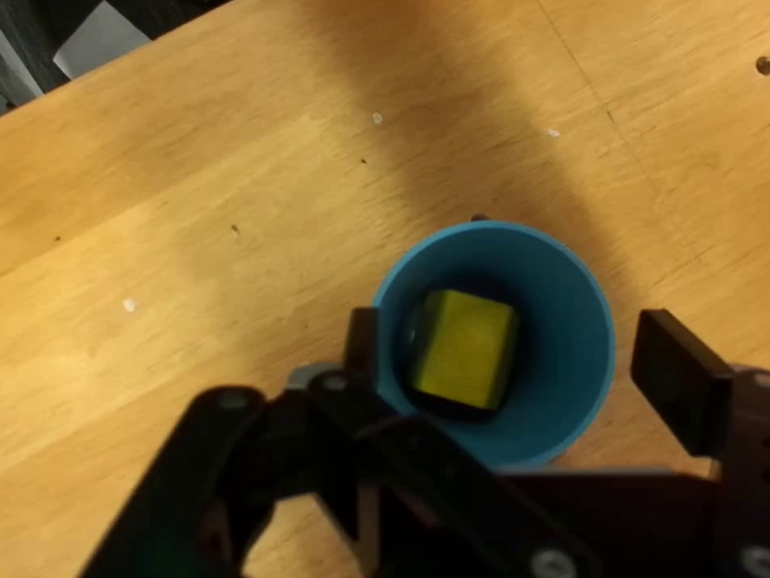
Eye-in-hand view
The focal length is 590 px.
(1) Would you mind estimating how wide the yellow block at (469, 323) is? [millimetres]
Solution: Looks like 39 millimetres.
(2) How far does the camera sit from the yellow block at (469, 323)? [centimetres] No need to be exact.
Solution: Somewhere near 24 centimetres.
